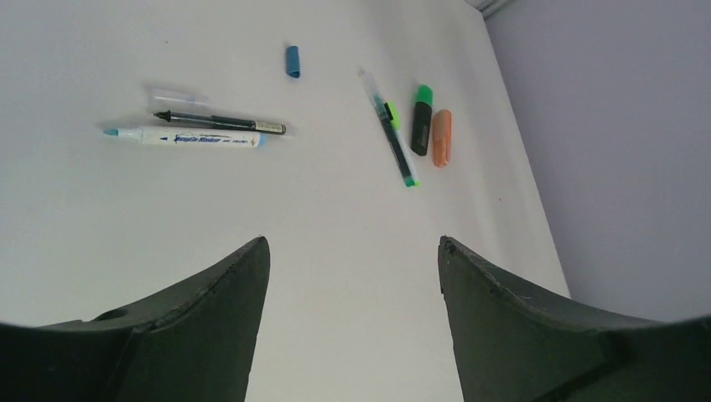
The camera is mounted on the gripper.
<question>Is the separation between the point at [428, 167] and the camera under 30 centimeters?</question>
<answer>no</answer>
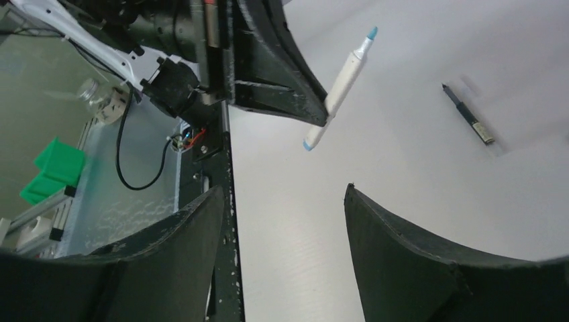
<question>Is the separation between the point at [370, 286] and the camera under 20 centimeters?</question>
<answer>yes</answer>
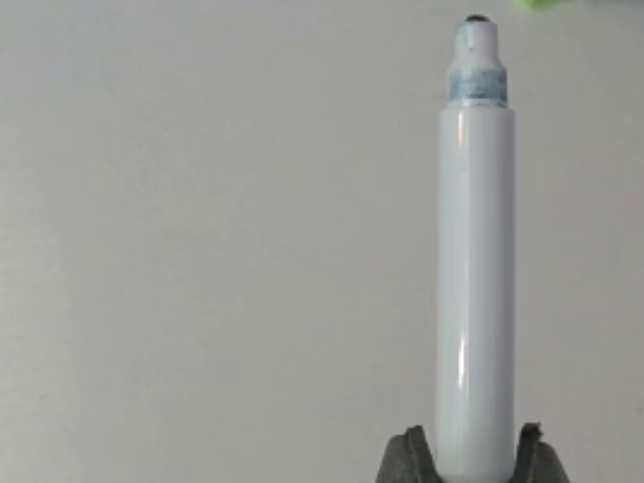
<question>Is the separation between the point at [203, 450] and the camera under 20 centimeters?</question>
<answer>no</answer>
